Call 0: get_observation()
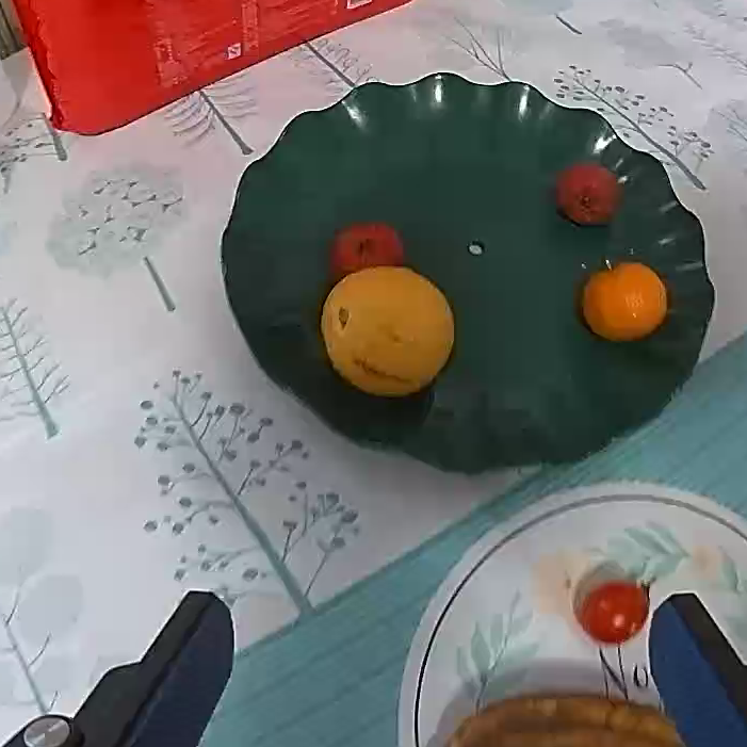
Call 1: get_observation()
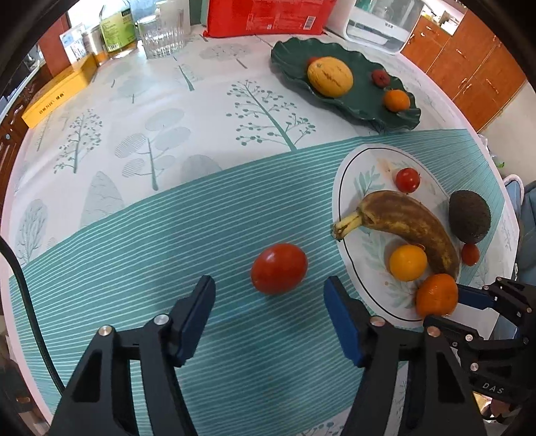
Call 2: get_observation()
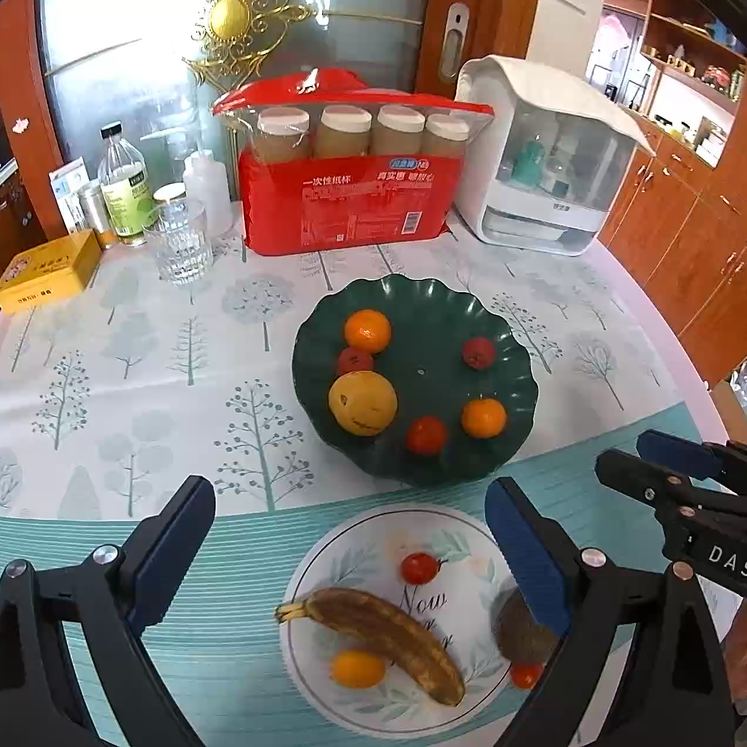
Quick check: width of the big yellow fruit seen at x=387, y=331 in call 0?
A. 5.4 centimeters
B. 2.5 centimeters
A
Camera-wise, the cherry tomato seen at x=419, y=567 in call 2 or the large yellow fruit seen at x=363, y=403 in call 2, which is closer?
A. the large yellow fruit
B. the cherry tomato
B
